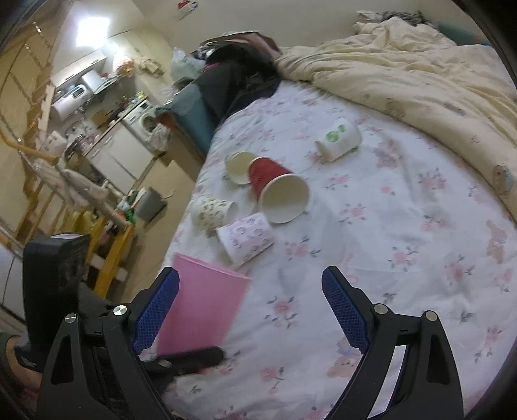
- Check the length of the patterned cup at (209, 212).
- Approximately 0.085 m.
